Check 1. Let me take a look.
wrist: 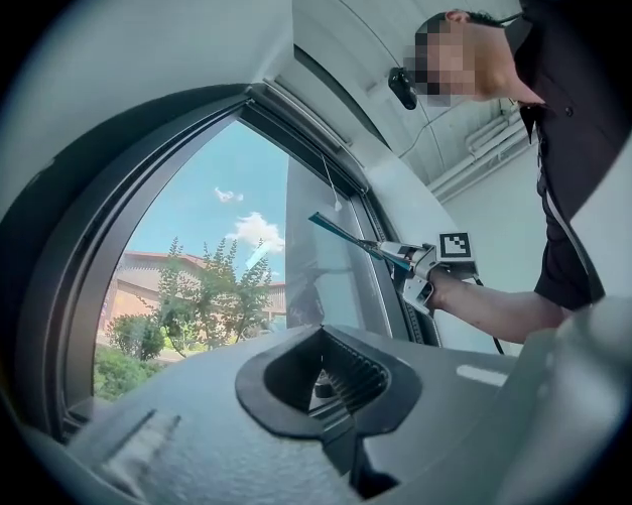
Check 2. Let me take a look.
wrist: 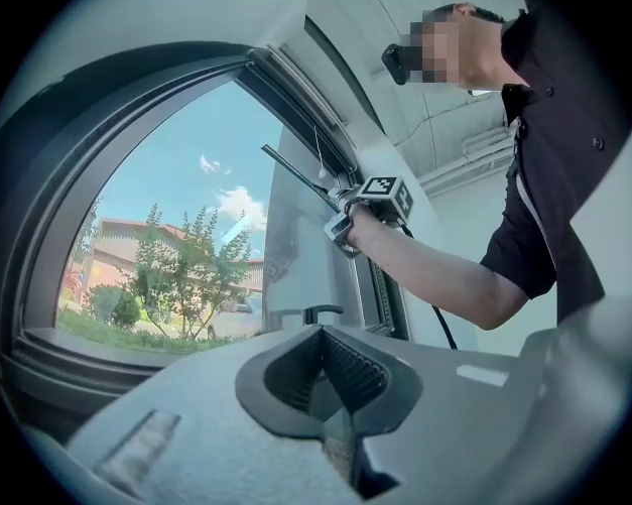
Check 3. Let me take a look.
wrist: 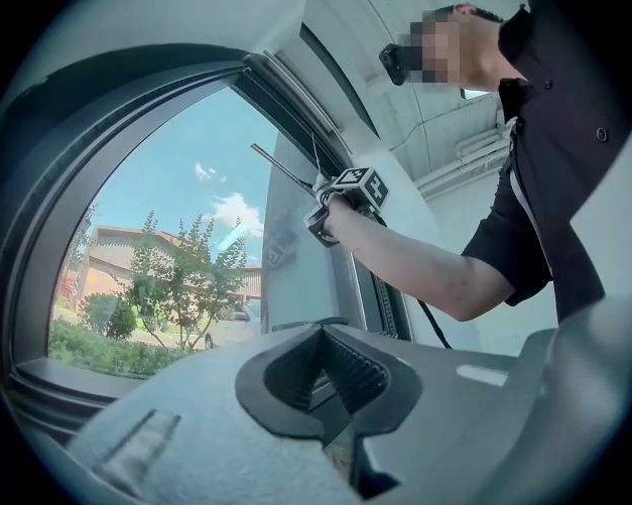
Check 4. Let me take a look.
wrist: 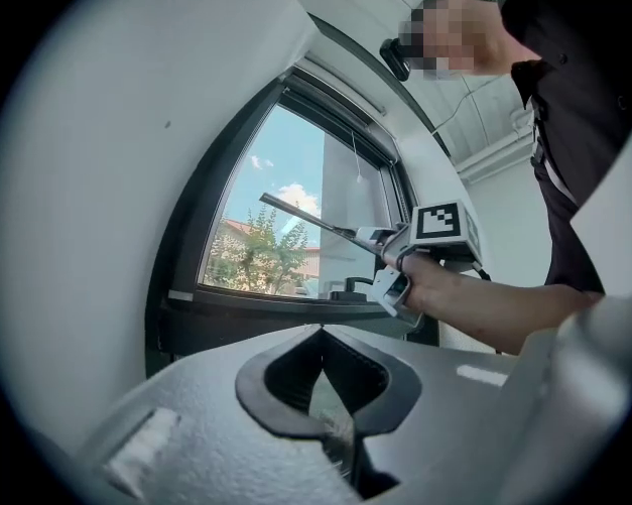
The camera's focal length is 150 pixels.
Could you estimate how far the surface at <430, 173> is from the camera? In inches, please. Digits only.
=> 23
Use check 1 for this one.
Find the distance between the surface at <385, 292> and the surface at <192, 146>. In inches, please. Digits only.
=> 26
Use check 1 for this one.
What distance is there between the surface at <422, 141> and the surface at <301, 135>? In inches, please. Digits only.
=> 72
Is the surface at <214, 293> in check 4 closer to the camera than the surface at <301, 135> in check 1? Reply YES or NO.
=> YES
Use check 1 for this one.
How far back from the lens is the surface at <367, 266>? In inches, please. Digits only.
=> 24
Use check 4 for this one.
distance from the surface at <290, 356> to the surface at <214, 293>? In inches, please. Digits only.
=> 6
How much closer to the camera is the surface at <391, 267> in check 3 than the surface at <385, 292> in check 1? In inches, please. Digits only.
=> 12
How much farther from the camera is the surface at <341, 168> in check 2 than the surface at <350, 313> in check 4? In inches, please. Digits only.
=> 16
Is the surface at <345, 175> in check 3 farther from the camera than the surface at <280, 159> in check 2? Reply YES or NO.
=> NO
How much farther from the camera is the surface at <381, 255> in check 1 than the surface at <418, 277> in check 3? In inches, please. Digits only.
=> 6
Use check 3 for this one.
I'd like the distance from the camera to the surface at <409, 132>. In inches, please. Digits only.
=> 53
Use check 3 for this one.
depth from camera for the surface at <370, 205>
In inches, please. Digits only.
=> 10
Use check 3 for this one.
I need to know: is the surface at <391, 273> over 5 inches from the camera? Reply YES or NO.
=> YES
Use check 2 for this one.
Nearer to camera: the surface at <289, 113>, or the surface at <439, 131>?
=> surface at <289, 113>
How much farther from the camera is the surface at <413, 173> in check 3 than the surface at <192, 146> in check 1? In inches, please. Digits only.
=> 67
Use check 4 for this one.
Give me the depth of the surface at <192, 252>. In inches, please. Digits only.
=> 7
